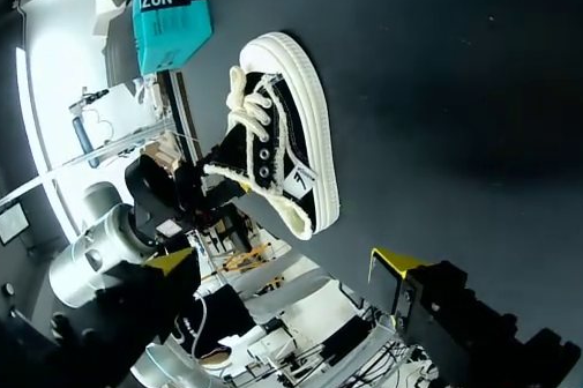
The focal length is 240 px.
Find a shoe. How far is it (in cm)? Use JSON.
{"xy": [274, 150], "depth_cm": 25.8}
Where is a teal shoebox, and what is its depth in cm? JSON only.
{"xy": [171, 23], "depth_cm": 39.2}
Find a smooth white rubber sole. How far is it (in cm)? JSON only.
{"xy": [274, 52], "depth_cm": 24.7}
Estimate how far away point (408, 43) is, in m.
0.16
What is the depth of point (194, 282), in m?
0.10
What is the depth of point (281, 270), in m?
1.87
